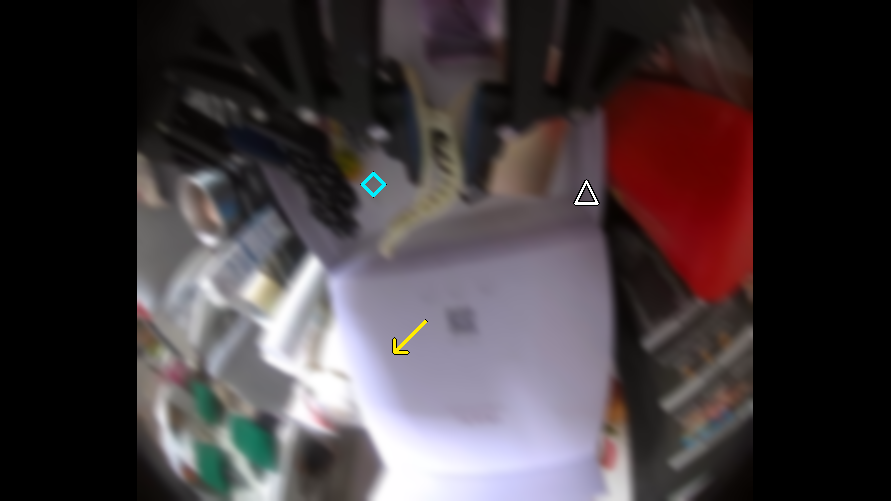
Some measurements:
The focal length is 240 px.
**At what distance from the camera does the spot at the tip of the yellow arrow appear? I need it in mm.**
167mm.

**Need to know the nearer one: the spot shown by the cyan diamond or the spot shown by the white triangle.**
The spot shown by the white triangle.

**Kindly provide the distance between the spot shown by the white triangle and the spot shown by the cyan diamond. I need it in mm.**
172mm.

